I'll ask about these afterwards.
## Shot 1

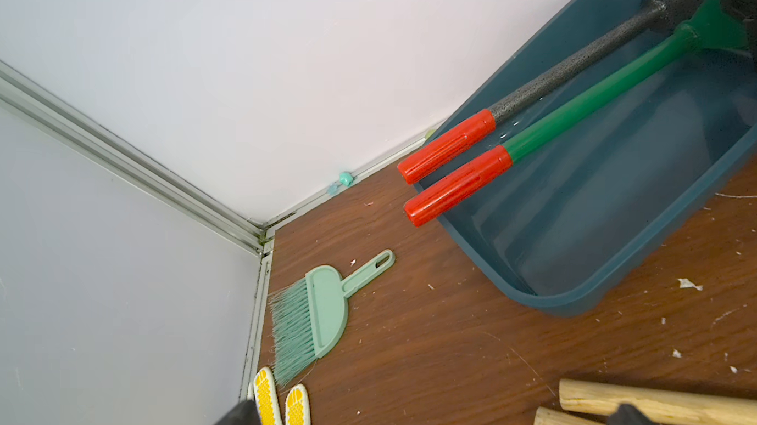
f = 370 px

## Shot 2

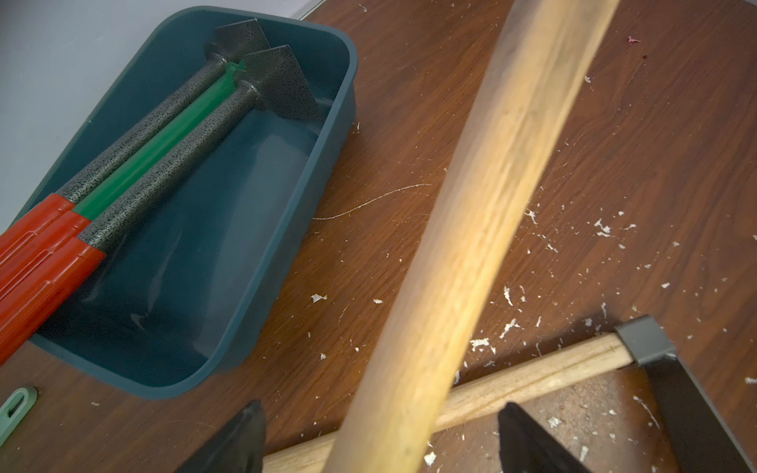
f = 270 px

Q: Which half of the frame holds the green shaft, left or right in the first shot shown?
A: right
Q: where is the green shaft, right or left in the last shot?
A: left
